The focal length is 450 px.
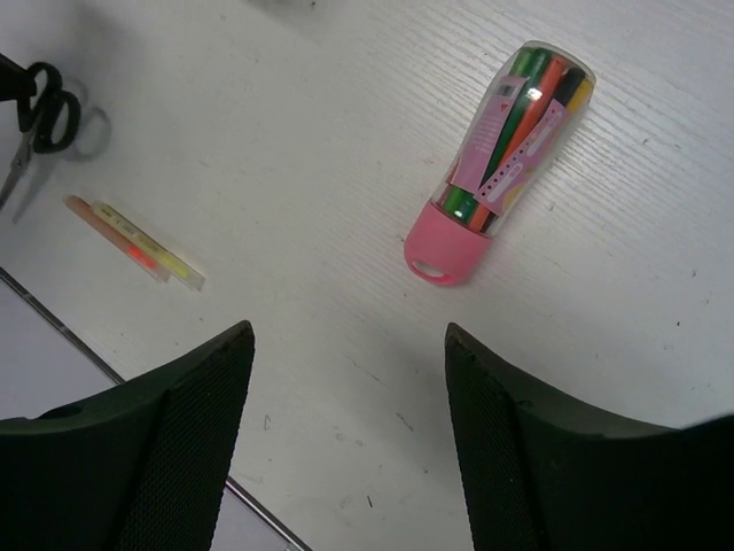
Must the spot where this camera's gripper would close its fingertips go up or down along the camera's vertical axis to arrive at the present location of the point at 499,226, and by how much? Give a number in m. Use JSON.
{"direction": "up", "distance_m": 0.047}

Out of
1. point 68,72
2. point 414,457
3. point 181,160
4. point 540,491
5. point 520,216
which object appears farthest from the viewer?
point 68,72

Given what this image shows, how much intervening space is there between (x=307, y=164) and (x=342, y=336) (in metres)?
0.121

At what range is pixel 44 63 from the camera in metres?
0.347

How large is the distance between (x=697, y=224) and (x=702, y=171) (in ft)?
0.089

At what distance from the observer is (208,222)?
13.42 inches

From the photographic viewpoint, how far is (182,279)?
0.351 m

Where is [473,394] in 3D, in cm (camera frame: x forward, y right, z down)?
(10.9, 2.6, 2.7)

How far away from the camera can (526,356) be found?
0.904 feet

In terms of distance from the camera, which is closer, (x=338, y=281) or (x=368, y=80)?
(x=368, y=80)

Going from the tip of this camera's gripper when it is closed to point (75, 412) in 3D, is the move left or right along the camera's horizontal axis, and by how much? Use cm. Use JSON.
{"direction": "left", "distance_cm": 4.3}

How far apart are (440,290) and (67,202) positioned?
1.066ft

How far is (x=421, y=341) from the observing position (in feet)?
0.976

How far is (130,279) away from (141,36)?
190 millimetres

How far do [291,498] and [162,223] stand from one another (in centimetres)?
24.2

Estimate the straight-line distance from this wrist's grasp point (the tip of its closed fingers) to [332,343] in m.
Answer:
0.174

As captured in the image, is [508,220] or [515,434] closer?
[515,434]

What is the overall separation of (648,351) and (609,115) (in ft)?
0.437

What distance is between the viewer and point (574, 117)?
0.222 meters

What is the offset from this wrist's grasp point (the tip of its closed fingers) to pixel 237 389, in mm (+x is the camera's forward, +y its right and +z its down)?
(-18, -32, 15)

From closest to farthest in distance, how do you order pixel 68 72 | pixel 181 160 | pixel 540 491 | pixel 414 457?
1. pixel 540 491
2. pixel 414 457
3. pixel 181 160
4. pixel 68 72

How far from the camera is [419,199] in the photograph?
0.931 ft

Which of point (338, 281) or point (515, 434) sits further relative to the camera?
point (338, 281)

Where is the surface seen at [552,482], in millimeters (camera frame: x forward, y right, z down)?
(63, 26, 29)

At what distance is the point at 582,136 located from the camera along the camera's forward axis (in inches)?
9.74

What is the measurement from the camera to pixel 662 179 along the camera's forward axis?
0.238m

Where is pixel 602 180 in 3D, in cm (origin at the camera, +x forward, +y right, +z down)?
(24.7, 13.1, -5.6)
